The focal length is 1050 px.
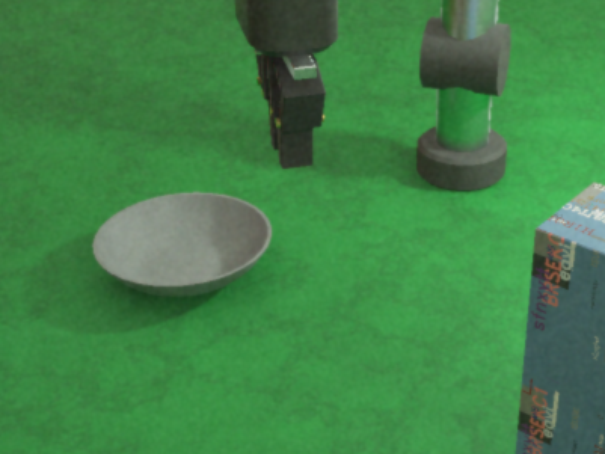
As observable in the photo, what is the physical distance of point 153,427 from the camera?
2.426 feet

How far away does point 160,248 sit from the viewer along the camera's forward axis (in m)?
0.93

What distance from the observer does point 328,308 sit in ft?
2.79

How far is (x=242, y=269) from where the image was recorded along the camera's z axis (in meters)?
0.84

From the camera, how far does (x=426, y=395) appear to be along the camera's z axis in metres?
0.75

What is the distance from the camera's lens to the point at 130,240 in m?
0.92

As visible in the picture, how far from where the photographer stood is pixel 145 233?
93.3 centimetres

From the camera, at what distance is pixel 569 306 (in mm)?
571

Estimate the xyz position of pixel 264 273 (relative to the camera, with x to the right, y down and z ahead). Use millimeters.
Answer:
(-32, 40, 897)

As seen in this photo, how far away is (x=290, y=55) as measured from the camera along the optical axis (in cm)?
48.7
